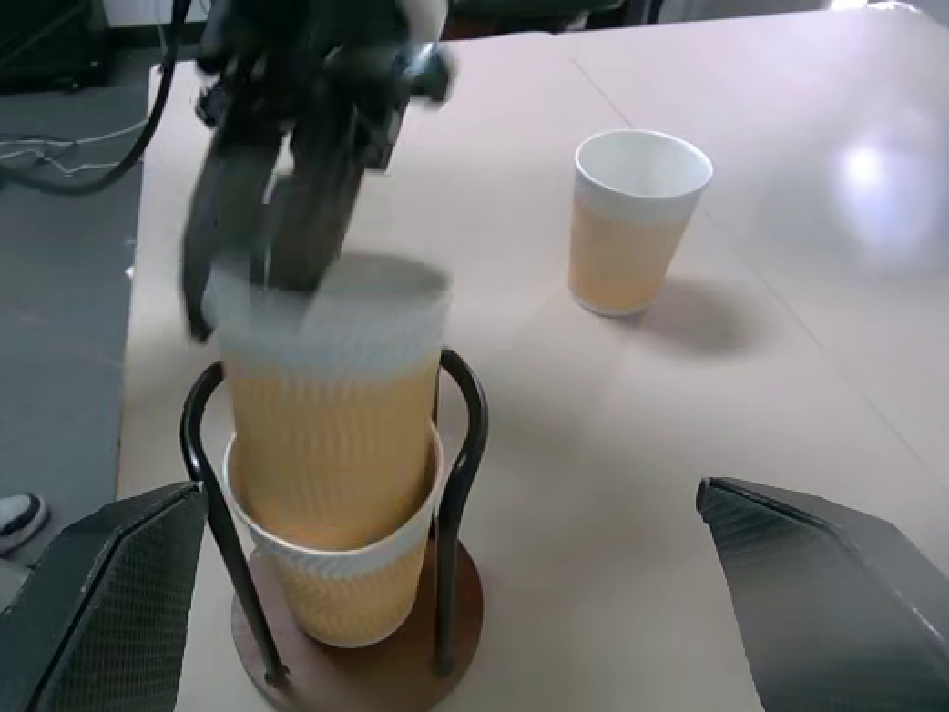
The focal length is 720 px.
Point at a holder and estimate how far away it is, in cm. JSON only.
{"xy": [325, 687], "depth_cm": 27.3}
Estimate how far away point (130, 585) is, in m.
0.076
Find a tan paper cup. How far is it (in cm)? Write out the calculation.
Pixel: (640, 183)
Opposite edges: (579, 302), (658, 134)
Size in pixels = sqrt((658 - 579)^2 + (302 - 134)^2) = 186 px
Physical size ≈ 9.9 cm
Distance = focal length * physical size / size in pixels = 720 * 9.9 / 186 = 38.3 cm
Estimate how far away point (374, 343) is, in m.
0.175
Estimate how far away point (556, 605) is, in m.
0.295
